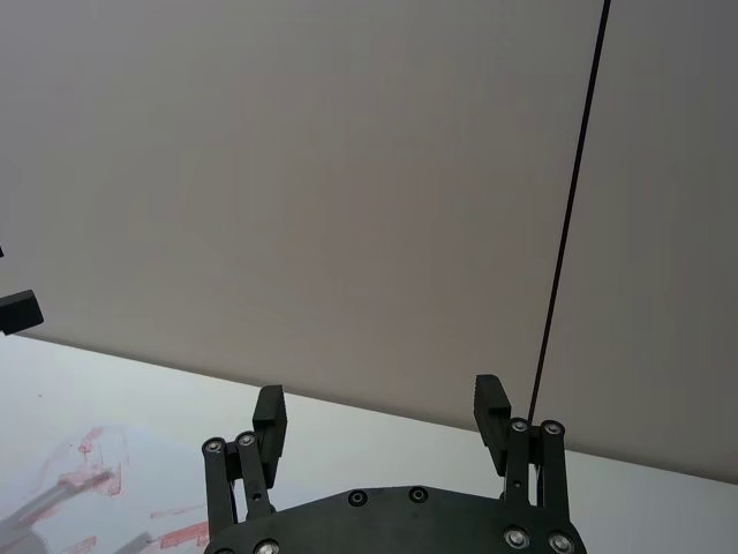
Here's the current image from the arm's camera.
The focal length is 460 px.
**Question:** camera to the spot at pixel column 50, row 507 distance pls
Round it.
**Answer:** 37 cm.

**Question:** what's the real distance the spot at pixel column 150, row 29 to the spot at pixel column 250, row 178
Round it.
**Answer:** 16 cm.

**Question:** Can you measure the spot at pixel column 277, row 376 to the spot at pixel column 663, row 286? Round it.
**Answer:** 39 cm.

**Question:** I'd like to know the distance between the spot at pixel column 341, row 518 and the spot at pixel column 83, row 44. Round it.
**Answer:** 53 cm.

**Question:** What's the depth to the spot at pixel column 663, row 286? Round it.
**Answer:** 34 cm.

